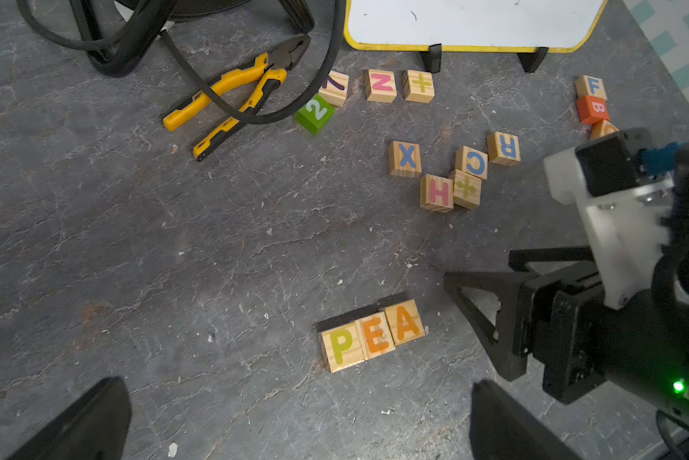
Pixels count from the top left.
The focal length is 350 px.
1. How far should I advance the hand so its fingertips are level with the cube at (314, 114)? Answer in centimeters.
28.2 centimeters.
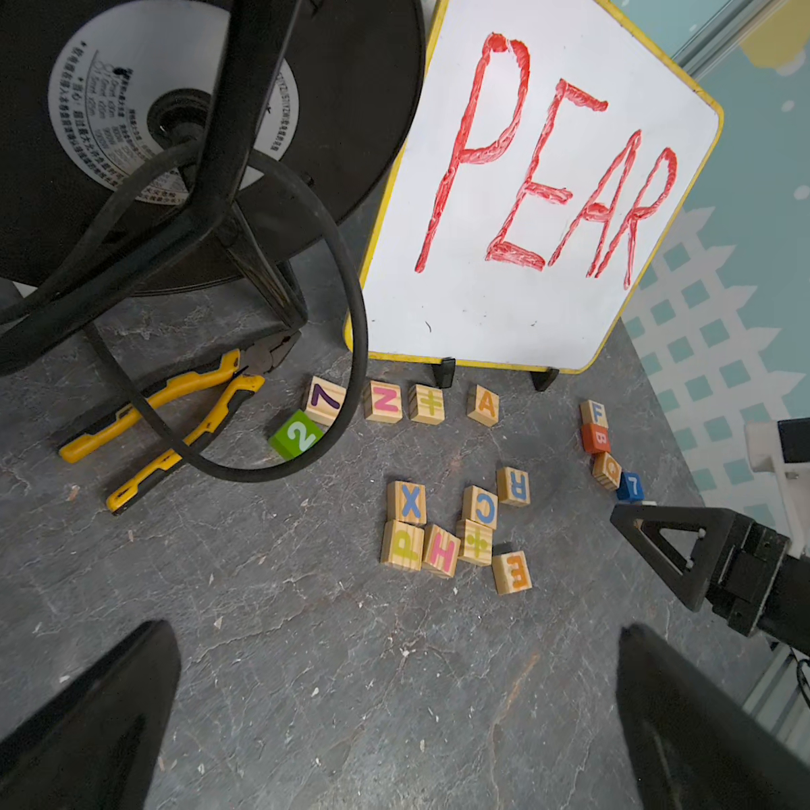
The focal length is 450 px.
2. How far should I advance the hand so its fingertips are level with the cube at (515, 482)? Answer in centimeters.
28.9 centimeters.
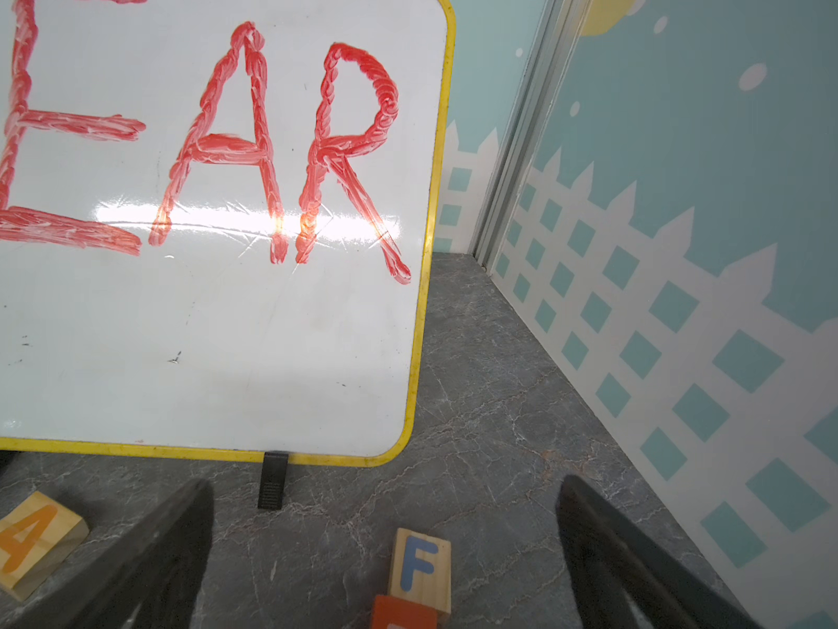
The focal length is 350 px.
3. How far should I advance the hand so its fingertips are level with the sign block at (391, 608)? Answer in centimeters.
2.4 centimeters.
